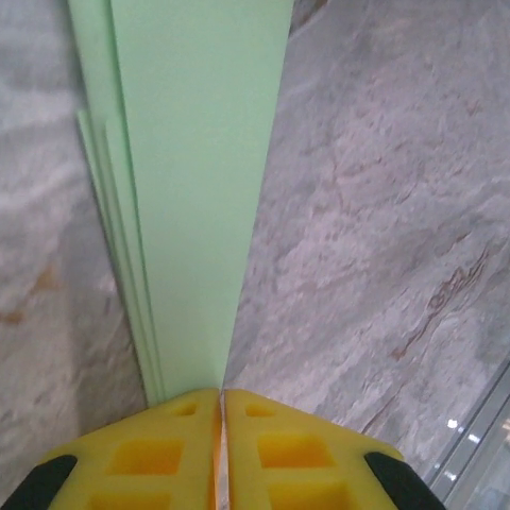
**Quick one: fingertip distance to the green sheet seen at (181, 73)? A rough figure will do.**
~7 cm.

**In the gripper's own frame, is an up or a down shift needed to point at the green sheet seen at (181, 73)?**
Up.

